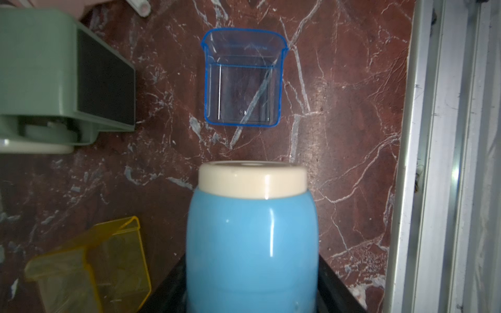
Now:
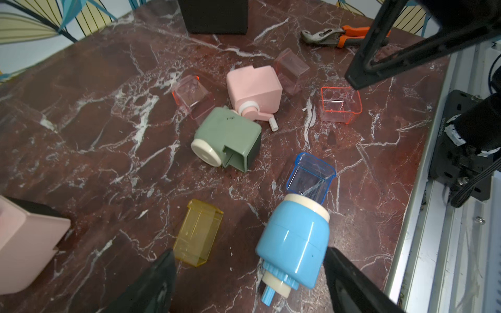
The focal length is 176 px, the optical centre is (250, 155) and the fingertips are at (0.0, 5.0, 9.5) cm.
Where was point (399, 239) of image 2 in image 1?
[406, 103]
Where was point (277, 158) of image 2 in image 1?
[179, 70]
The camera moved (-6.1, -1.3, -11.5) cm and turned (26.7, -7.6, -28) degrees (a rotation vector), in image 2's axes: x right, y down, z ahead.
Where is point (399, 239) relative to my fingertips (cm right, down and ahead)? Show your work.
Same point in image 1: (406, 103)
Lens distortion: small
With the camera's turn undone = (406, 103) rotated by (-26.7, 7.6, 28) degrees = (455, 288)
Disparity in x = 455 - 399 = 56 px
Pixels from centre = 455 - 250 = 205 px
Depth = (focal length * move right - pixels from centre * move ahead) / disparity = (176 * (-6.1) - 205 * (-11.5)) / 56 = (-1073.6 - (-2357.5)) / 56 = 1283.9 / 56 = 22.9 cm
Right of the camera: about 19.6 cm
Down from the camera: about 10.3 cm
From the fingertips = (right, down, depth) - fingertips = (19.6, 10.3, 22.9) - (0.0, 5.0, 9.5) = (19.6, 5.3, 13.4) cm
Between the fingers? no
